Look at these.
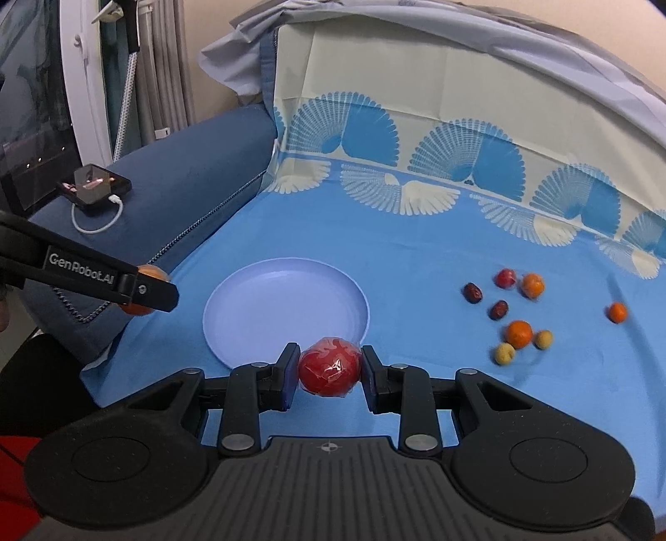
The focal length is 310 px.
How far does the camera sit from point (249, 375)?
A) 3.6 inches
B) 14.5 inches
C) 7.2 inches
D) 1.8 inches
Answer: A)
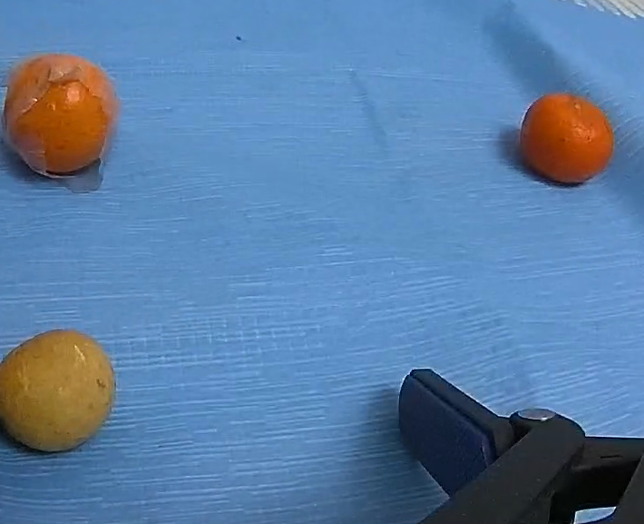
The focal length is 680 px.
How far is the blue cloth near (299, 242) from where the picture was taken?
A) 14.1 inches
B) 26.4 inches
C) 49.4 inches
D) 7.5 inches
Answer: D)
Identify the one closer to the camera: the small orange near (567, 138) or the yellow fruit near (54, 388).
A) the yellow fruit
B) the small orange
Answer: A)
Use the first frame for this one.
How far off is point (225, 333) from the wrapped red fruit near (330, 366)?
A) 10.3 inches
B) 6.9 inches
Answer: A)
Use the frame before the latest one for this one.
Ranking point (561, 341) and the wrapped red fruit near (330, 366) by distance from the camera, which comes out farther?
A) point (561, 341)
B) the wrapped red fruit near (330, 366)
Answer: A)
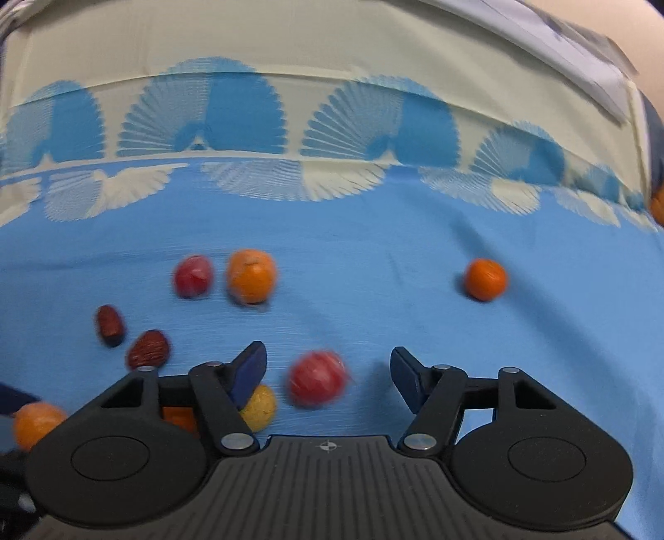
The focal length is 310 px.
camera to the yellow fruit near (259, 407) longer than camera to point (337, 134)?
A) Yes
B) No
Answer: B)
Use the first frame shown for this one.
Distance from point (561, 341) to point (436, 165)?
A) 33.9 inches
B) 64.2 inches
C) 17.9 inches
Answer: C)
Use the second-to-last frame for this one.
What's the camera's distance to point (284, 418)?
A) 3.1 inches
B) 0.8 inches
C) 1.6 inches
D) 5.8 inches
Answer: D)
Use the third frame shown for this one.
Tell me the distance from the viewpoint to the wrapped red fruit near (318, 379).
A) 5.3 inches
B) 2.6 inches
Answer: A)
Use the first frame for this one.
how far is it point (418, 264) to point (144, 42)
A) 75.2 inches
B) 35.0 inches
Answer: B)
